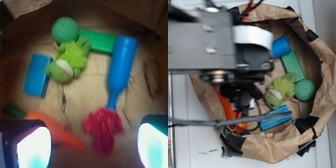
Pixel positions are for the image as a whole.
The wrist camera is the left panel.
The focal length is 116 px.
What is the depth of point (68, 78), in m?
0.163
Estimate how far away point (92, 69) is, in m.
0.190
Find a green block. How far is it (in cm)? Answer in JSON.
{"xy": [98, 40], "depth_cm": 18.2}
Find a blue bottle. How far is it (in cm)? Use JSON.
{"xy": [120, 66], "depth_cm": 16.5}
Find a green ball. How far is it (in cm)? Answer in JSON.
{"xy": [65, 30], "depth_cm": 15.8}
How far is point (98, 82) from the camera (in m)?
0.189
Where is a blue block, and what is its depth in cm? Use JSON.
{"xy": [37, 75], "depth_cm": 16.8}
